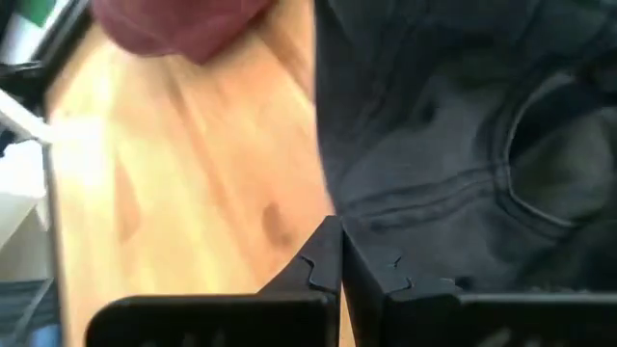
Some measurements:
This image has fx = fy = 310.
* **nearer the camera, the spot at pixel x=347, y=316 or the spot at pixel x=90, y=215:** the spot at pixel x=347, y=316
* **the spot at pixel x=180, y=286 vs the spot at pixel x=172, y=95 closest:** the spot at pixel x=180, y=286
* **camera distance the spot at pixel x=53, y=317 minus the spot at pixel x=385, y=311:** 9.6 in
